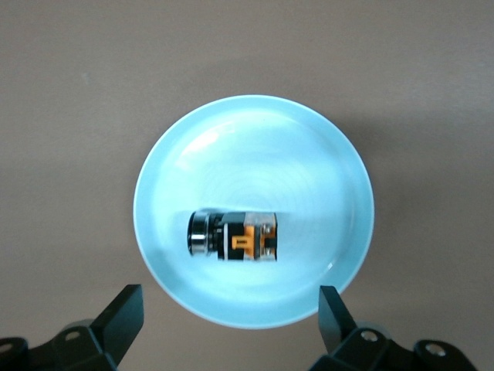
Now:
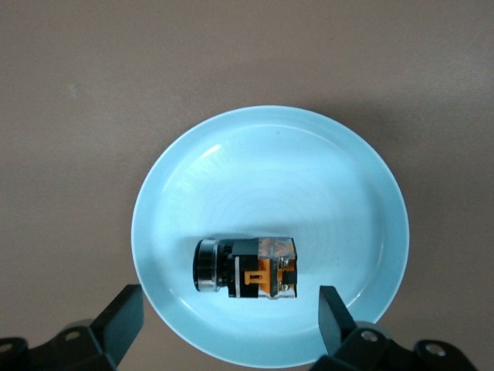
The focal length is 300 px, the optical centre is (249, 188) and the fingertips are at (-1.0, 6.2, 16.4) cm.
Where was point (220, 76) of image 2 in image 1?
[215, 69]
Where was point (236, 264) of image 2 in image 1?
[225, 230]
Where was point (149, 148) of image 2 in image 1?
[151, 131]
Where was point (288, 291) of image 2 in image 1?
[269, 255]
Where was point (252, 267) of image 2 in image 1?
[238, 232]
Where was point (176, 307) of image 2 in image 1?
[172, 273]
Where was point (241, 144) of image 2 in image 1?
[233, 129]
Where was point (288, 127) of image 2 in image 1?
[273, 115]
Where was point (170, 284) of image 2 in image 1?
[167, 252]
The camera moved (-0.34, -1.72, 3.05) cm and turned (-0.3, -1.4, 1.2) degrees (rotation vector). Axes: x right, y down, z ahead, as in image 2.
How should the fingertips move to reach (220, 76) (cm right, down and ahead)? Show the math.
In image 1: (215, 69)
Lens distortion: small
With the camera's turn undone = (215, 69) rotated by (0.3, 1.4, -1.2) degrees = (220, 68)
Disparity in y = 68 - 76 = -8 px, too small to triangulate
Depth by eye ≈ 20.0 cm
Right of the camera = (x - centre x) · depth / focal length = (220 - 249) · 20.0 / 300 = -1.9 cm
Down from the camera = (y - centre y) · depth / focal length = (76 - 188) · 20.0 / 300 = -7.5 cm
From the fingertips = (right, down, depth) - fingertips = (-1.9, -7.5, 20.0) - (-1.0, 6.2, 16.4) = (-0.9, -13.7, 3.6) cm
If I closed now, would that point be between the fingertips? no
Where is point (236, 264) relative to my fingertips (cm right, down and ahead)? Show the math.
In image 1: (225, 230)
Lens distortion: small
With the camera's turn undone = (225, 230) rotated by (0.3, 1.4, -1.2) degrees = (233, 229)
Disparity in y = 229 - 264 = -35 px
Pixels from centre = 229 - 188 = 41 px
Depth = (focal length · move down - pixels from centre · move ahead) / disparity = (300 · (-1.72) - 41 · 3.05) / (-35) = (-516 - 125.05) / (-35) = -641.05 / (-35) = 18.3 cm
Right of the camera = (x - centre x) · depth / focal length = (236 - 249) · 18.3 / 300 = -0.8 cm
Down from the camera = (y - centre y) · depth / focal length = (264 - 188) · 18.3 / 300 = 4.6 cm
From the fingertips = (right, down, depth) - fingertips = (-0.8, 4.6, 18.3) - (-1.0, 6.2, 16.4) = (0.2, -1.6, 1.9) cm
If I closed now, would that point be between the fingertips? no
